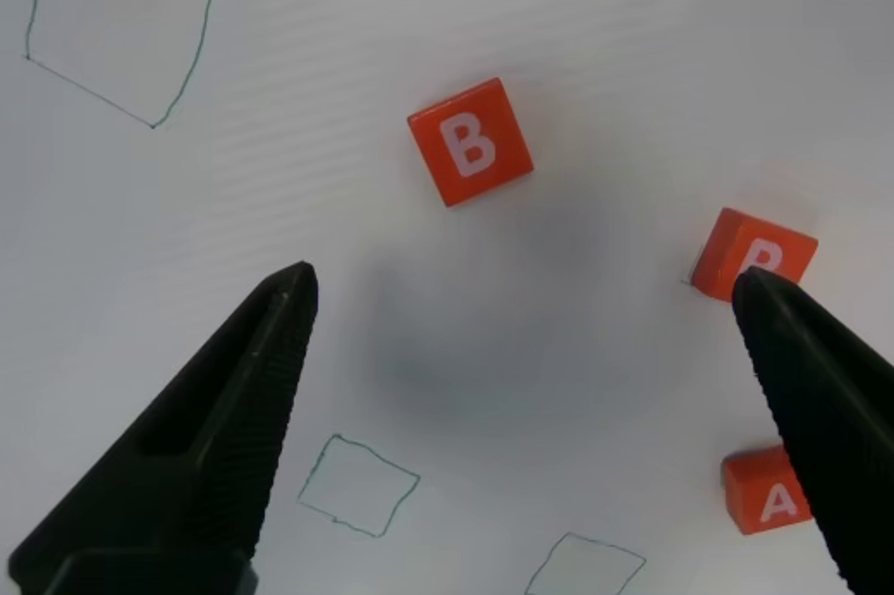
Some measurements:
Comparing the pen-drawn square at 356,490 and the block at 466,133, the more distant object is the pen-drawn square.
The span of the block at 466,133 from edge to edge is 3cm.
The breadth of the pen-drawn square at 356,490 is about 4cm.
